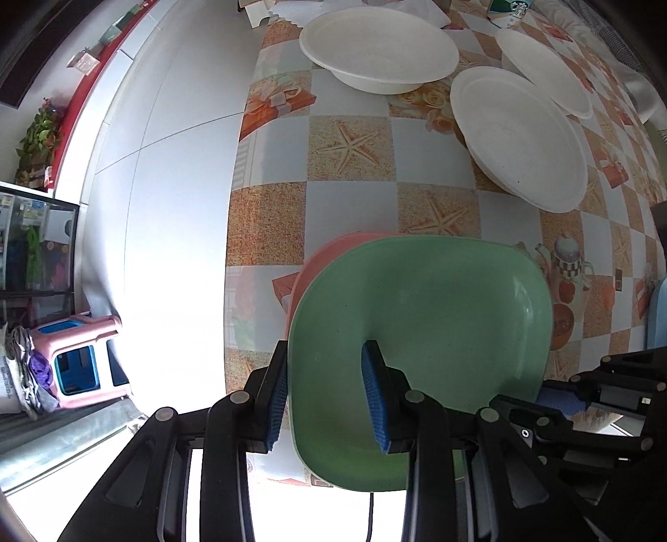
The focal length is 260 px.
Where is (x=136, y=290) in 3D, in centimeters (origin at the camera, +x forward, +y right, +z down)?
(94.7, -90.6, 2.3)

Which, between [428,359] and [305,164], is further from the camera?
[305,164]

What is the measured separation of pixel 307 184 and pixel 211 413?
0.222 m

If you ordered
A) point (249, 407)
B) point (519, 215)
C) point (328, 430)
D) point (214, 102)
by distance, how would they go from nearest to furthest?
point (249, 407)
point (328, 430)
point (519, 215)
point (214, 102)

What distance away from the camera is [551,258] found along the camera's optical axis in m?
0.219

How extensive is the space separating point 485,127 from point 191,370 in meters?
1.200

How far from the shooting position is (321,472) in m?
0.109

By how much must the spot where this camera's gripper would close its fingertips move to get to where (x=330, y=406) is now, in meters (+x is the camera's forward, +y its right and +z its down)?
(-0.010, -0.001, 0.026)

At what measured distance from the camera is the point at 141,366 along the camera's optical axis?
3.126 feet

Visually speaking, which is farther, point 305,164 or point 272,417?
point 305,164

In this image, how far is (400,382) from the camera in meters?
0.087

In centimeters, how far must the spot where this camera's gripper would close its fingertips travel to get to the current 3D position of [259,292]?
13.5

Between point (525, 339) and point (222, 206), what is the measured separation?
1045 mm

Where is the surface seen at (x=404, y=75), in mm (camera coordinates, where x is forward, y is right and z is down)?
(191, 74, -216)

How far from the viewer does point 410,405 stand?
0.236ft

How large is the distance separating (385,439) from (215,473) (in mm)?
48

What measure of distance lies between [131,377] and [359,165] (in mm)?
1399

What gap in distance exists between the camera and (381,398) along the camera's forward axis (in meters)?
0.079

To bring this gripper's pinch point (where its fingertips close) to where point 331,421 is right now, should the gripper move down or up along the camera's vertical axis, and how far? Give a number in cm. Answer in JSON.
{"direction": "down", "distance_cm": 3.5}

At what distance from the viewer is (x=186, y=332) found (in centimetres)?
94.6

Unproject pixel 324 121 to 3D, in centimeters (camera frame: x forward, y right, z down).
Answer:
(23.7, -0.8, -17.6)

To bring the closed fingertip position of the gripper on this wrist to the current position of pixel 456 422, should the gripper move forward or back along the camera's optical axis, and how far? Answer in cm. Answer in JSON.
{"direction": "back", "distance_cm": 6.5}

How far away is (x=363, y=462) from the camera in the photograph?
119 mm

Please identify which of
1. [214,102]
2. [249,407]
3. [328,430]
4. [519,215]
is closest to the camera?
[249,407]

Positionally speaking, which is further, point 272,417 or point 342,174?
point 342,174

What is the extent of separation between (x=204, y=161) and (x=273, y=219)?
0.975m

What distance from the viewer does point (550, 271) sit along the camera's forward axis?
21.9cm
